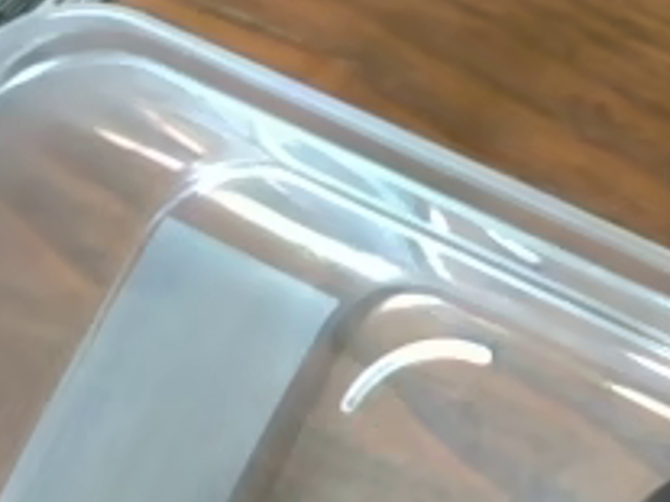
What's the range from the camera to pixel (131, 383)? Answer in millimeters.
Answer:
I'd say 167 mm.
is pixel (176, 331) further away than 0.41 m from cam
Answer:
No
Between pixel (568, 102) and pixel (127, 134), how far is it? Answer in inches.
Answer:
Estimated: 4.1 in.
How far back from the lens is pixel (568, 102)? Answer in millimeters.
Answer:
Somewhere near 207 mm.
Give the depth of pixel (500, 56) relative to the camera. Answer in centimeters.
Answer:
The camera is 21.6 cm from pixel (500, 56).
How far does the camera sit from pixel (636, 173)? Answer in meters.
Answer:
0.198 m from the camera.
